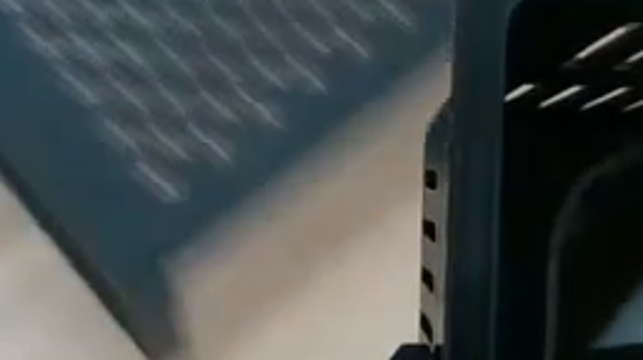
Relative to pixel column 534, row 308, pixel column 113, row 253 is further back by 18.6 cm.
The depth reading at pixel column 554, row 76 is 13.0 cm.
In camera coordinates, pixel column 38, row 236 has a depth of 34.3 cm.
